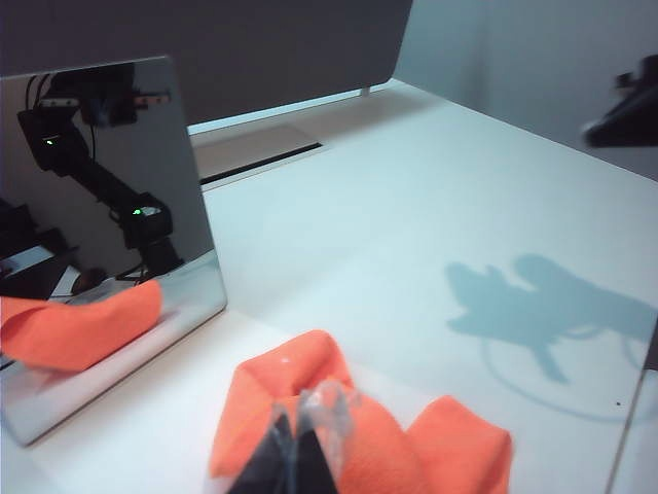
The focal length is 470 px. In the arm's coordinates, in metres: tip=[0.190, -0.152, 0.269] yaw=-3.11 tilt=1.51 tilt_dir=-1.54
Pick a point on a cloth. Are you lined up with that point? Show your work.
Cloth: pixel (452, 464)
Spot straight below the gripper: below the picture
Error right in the picture ≈ 0.116 m
Error up in the picture ≈ 0.145 m
Picture right, in the arm's axes = (cos(yaw), sin(yaw)) = (cos(-3.11), sin(-3.11)) = (-1.000, -0.032)
Picture up, in the arm's axes = (-sin(yaw), cos(yaw)) = (0.032, -1.000)
Move = error right × picture right + error up × picture up = 0.116 × (-1.000, -0.032) + 0.145 × (0.032, -1.000) = (-0.111, -0.149) m
Target = tip + move = (0.190, -0.152) + (-0.111, -0.149) = (0.079, -0.301) m
Length of the move = √((-0.111)² + (-0.149)²) = 0.186 m
Lined up (within 0.02 m)? 0.186 ≥ 0.02, so no
